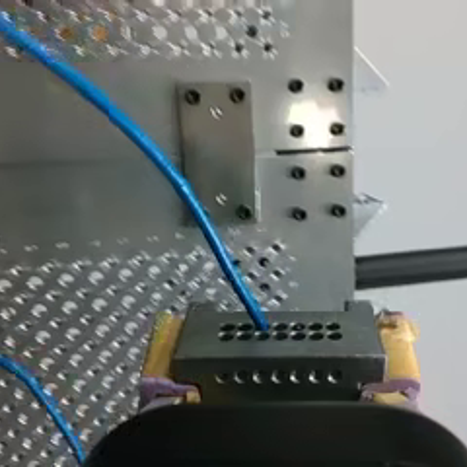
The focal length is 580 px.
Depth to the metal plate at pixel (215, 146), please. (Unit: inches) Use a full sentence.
Looking through the camera, the metal plate at pixel (215, 146) is about 15.8 inches away.

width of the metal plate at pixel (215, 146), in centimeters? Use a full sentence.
A grasp on the metal plate at pixel (215, 146) requires a jaw opening of about 4.9 centimeters.

